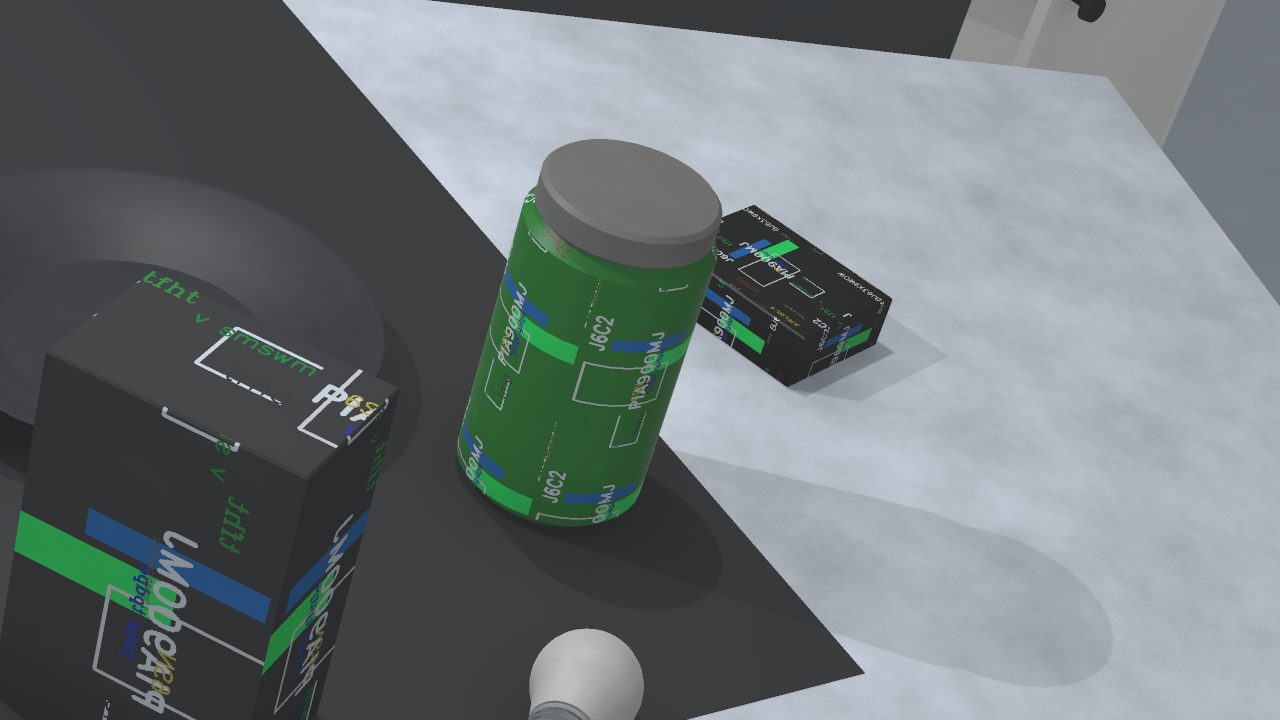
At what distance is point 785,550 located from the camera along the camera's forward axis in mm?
1058

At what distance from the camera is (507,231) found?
120.6 centimetres

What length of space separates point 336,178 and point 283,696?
40.4cm

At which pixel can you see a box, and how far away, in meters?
(188, 516), 0.800 meters

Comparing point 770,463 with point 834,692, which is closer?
point 834,692

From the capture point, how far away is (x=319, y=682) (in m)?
0.890

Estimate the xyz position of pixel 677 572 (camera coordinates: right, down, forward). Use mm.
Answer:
(15, 86, 1026)

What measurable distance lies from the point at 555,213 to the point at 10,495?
0.765 ft

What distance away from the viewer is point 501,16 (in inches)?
54.54

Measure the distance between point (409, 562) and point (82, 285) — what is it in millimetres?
203

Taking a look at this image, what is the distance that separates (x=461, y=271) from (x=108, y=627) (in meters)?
0.367

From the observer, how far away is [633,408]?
3.267ft

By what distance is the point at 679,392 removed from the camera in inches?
44.59

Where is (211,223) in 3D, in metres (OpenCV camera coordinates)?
(-0.189, -0.060, 1.115)

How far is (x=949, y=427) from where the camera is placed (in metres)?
1.167

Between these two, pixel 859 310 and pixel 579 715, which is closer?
pixel 579 715

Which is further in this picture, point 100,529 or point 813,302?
point 813,302

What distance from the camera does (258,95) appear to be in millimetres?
1248
